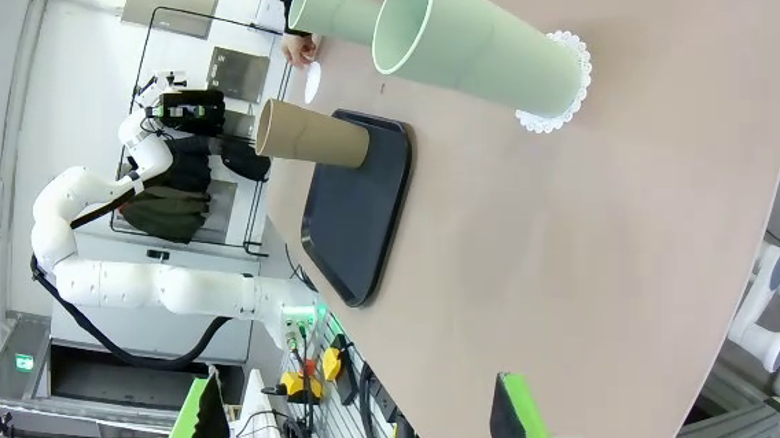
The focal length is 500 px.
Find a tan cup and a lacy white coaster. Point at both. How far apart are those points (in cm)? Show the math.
Tan cup: pixel (293, 132), depth ≈ 68.5 cm
Lacy white coaster: pixel (543, 125), depth ≈ 40.8 cm
Gap in the image plane ≈ 25.3 cm
Depth gap = 68.5 - 40.8 = 27.7 cm
Total distance = sqrt(gap in the image plane^2 + depth gap^2) = sqrt(25.3^2 + 27.7^2) = 37.5 cm
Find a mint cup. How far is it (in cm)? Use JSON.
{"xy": [442, 36], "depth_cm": 31.0}
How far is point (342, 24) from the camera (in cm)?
64.9
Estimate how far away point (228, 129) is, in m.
4.45
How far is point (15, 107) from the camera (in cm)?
351.5
